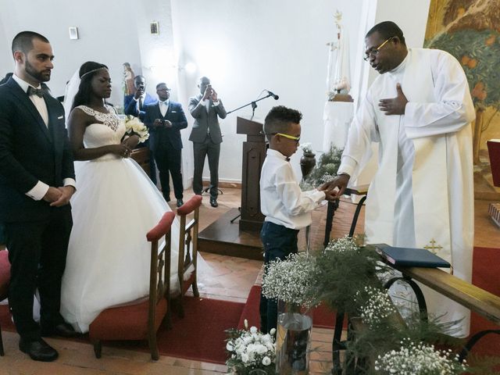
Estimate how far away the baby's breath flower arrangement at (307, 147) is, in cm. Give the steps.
Endpoints: (298, 148), (312, 148)
Real span ≈ 17.5 cm
Span in the image = 312 - 298 = 14 px
Focal length ≈ 340 px
Distance = focal length × real span / span in the image = 340 × 17.5 / 14 = 425.0 cm
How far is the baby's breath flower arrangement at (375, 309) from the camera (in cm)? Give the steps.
Endpoints: (365, 286), (386, 323)
Real span ≈ 12.0 cm
Span in the image = √((386 - 365)² + (323 - 286)²) = 43 px
Distance = focal length × real span / span in the image = 340 × 12.0 / 43 = 94.9 cm
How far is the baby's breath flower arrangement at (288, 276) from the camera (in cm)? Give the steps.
Endpoints: (299, 252), (299, 305)
Real span ≈ 18.6 cm
Span in the image = 305 - 252 = 53 px
Distance = focal length × real span / span in the image = 340 × 18.6 / 53 = 119.3 cm
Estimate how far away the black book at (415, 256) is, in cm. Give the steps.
Endpoints: (379, 253), (448, 262)
Real span ≈ 24.9 cm
Span in the image = √((448 - 379)² + (262 - 253)²) = 70 px
Distance = focal length × real span / span in the image = 340 × 24.9 / 70 = 120.9 cm
